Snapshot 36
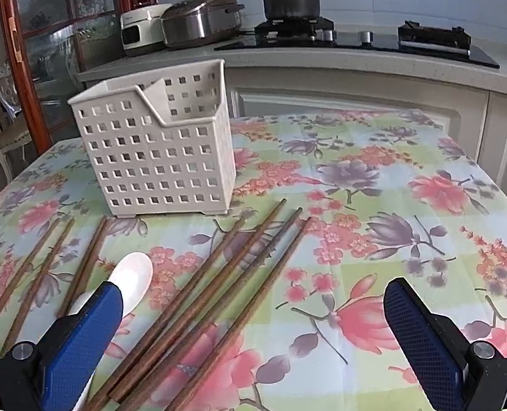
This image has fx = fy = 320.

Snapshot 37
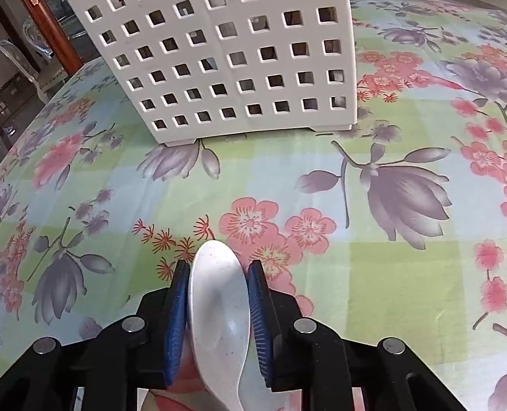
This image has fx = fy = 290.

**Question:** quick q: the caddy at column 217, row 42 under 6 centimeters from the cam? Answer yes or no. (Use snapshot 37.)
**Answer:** No

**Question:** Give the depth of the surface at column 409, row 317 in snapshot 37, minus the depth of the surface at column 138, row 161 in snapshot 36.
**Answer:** -19.9 centimeters

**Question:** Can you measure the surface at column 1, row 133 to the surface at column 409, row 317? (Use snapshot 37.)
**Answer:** 489.8 centimeters

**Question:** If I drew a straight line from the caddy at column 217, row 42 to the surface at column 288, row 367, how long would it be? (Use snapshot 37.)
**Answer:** 14.7 centimeters

